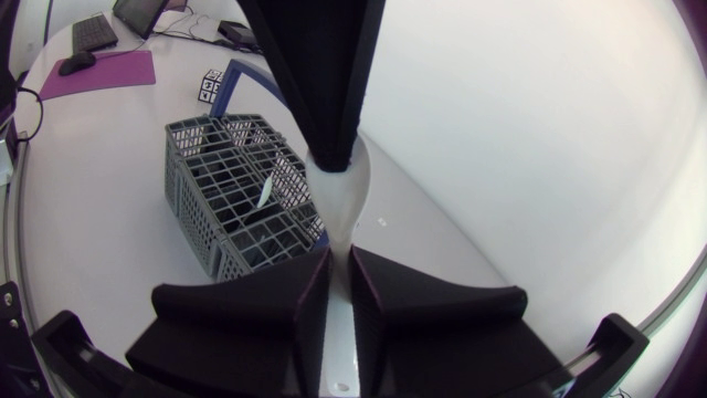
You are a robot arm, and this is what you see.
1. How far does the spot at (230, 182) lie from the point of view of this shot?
about 23.7 centimeters
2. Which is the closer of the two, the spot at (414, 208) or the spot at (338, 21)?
the spot at (338, 21)
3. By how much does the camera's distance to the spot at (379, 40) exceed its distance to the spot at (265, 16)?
about 63.6 centimeters
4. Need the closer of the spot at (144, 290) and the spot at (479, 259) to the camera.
the spot at (144, 290)
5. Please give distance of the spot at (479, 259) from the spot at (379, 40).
about 73.7 centimeters
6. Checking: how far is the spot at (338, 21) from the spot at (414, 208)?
about 60.6 centimeters
